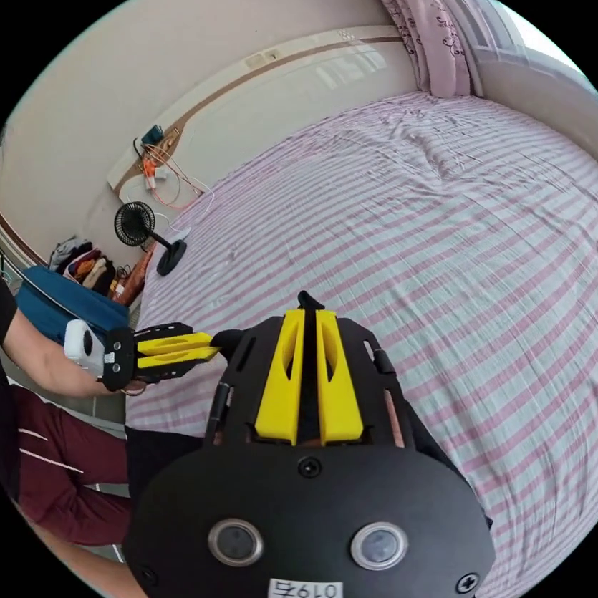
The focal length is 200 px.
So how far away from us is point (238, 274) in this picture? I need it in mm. 498mm, roughly.
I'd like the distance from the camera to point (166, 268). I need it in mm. The camera is 765mm from point (166, 268).
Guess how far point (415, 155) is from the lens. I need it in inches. Somewhere near 16.6in.
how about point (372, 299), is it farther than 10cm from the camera Yes
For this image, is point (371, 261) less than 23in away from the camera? Yes
